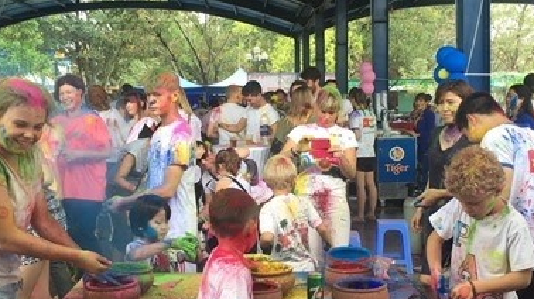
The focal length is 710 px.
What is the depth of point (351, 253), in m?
3.609
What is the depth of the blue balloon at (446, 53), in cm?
669.5
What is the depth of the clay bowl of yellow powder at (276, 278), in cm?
324.8
